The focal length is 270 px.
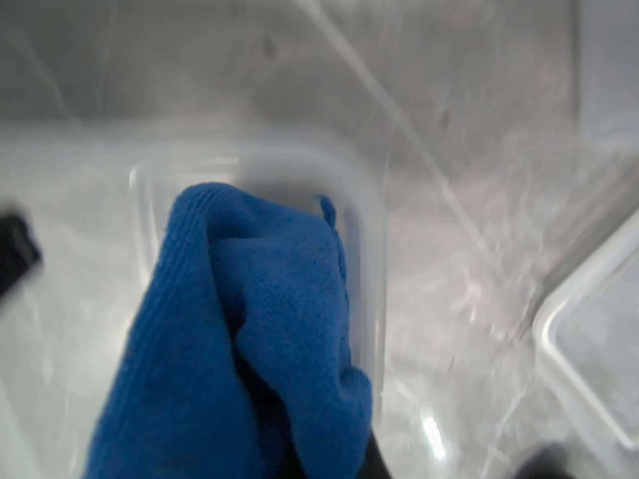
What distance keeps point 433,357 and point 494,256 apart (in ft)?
0.243

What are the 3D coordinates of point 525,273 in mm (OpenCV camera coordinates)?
(135, 21, 176)

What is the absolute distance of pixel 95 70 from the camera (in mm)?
123

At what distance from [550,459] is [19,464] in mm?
371

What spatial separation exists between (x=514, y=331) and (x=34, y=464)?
31.0 cm

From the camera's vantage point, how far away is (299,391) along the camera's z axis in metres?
0.068

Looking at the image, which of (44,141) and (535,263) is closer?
(44,141)

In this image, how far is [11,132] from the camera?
4.92 inches

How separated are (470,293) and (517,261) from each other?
0.036 metres

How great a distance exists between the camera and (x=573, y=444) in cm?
22.1

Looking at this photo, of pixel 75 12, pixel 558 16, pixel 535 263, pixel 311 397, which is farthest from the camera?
pixel 535 263

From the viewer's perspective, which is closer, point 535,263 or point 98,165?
point 98,165

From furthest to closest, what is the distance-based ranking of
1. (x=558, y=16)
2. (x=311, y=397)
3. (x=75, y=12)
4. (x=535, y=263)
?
(x=535, y=263), (x=558, y=16), (x=75, y=12), (x=311, y=397)

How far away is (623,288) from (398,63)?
21.5 centimetres

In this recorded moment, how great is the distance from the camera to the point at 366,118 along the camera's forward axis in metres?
0.141

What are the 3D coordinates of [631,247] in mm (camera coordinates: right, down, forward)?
(213, 5, 181)

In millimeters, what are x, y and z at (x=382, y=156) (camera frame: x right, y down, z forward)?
(35, -42, 147)

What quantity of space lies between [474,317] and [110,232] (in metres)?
0.220

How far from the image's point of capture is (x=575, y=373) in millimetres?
198

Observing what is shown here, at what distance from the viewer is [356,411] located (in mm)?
70

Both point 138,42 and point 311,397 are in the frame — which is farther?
point 138,42

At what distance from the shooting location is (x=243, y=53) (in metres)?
0.127

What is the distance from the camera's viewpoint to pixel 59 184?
0.434ft
